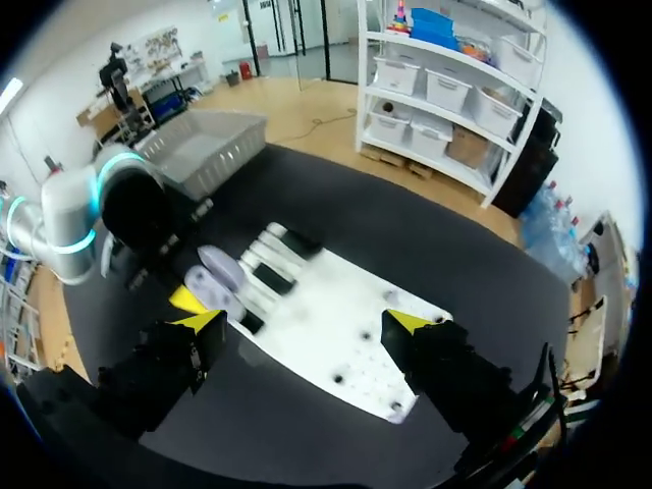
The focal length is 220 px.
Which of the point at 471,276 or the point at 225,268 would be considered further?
the point at 471,276

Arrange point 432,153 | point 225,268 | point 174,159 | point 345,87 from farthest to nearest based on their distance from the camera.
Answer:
point 345,87
point 432,153
point 174,159
point 225,268

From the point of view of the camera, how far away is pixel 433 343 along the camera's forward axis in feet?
0.20

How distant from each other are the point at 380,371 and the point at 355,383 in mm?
33

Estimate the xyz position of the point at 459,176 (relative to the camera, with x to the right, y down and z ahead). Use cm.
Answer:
(107.6, -44.6, 126.3)

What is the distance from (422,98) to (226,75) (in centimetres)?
381.9

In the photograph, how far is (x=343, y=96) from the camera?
2.41 meters

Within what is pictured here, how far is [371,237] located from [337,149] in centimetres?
156.8

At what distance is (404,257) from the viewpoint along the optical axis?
0.959 feet

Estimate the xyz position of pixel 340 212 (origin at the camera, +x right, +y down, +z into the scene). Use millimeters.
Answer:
(45, -41, 343)

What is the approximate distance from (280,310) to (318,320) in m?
0.05

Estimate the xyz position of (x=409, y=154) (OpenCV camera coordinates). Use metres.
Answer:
(0.723, -0.627, 1.421)

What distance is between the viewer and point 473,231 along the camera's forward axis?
307 mm

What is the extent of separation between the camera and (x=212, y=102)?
275.6 cm

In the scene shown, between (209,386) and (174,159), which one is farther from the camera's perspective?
(174,159)

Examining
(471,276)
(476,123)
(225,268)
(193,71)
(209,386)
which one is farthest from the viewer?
(193,71)

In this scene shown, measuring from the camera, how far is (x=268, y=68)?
10.371ft

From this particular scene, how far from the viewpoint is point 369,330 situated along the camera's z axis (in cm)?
23.5

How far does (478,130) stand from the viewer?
2.986 ft

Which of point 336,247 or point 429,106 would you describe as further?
point 429,106

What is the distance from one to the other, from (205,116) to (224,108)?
2660mm

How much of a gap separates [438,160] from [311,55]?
291.1cm

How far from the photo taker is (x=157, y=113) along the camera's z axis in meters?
2.48
